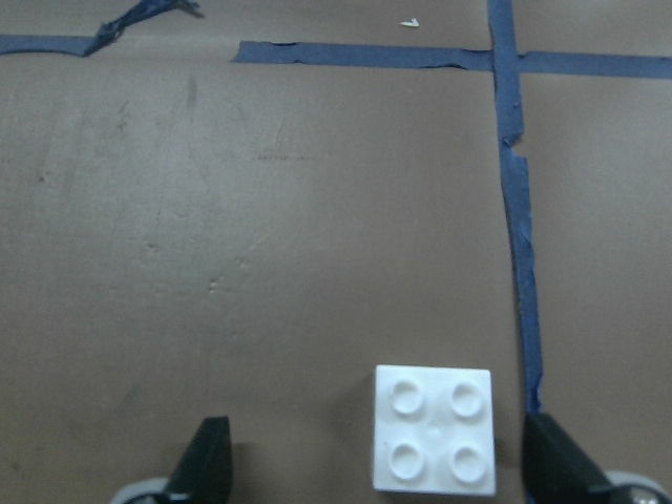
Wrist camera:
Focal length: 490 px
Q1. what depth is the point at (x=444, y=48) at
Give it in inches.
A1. 7.5 in.

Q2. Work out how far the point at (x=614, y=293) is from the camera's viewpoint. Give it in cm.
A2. 16.2 cm.

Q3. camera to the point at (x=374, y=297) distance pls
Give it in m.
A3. 0.162 m.

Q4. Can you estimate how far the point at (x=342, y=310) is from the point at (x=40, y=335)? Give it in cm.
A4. 9.9 cm.

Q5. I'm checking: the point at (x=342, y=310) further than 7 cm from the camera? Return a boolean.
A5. True

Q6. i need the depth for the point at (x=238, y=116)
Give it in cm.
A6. 18.3 cm.

